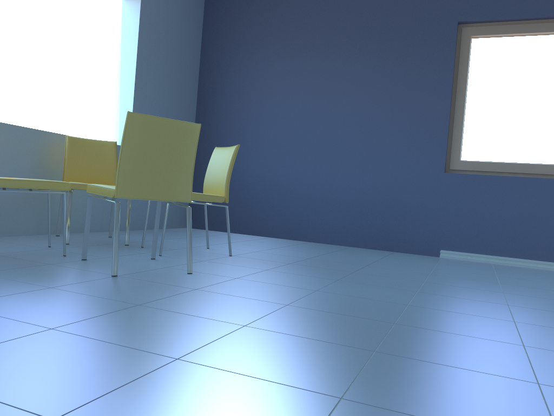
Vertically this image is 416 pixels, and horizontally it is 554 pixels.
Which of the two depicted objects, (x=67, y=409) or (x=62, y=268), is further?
(x=62, y=268)

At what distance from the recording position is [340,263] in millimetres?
3090

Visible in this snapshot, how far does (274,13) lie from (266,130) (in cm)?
113

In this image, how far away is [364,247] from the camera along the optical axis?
4.29 metres

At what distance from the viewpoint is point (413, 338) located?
1448mm

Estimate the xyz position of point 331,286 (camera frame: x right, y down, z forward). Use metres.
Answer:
(0.25, 0.36, 2.21)

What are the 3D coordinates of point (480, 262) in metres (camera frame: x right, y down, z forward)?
(1.65, 0.44, 3.90)

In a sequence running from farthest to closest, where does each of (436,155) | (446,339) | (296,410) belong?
(436,155) > (446,339) > (296,410)

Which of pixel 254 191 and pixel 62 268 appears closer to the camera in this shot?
pixel 62 268

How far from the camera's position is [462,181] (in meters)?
3.98

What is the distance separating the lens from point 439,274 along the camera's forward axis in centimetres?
293

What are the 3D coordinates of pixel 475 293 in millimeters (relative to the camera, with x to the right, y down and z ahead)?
(979, 420, 2363)

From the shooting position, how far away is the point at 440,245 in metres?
4.05

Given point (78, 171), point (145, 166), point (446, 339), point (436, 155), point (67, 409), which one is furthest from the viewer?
point (436, 155)

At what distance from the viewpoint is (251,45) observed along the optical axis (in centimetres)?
473

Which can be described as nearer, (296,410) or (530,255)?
(296,410)

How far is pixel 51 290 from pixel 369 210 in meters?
3.07

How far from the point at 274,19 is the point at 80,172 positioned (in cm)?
246

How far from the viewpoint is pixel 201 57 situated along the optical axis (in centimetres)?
494

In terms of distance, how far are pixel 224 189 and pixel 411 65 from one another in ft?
7.23

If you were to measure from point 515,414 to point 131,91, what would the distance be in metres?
3.82

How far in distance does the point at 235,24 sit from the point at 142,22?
3.45 feet

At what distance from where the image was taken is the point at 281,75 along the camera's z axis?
4605 millimetres
